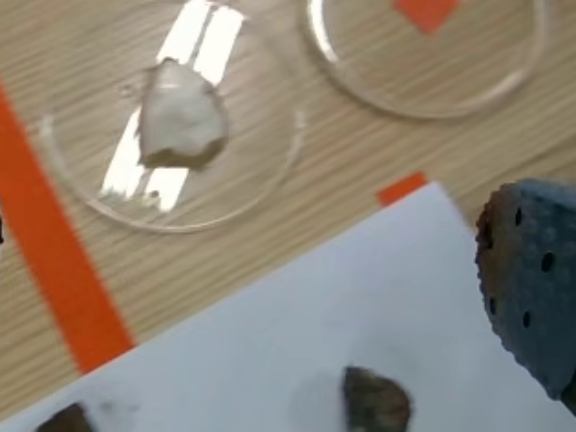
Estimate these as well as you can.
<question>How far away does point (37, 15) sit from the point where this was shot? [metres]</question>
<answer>0.261m, roughly.</answer>
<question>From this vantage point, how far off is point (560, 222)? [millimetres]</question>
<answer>Somewhere near 103mm.</answer>
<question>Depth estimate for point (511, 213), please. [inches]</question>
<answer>Somewhere near 4.5in.</answer>
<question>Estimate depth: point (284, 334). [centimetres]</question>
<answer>About 24.0cm.</answer>
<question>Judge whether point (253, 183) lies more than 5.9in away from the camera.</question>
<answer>yep</answer>
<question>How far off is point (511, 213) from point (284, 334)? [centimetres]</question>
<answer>Around 13.6cm, point to point.</answer>
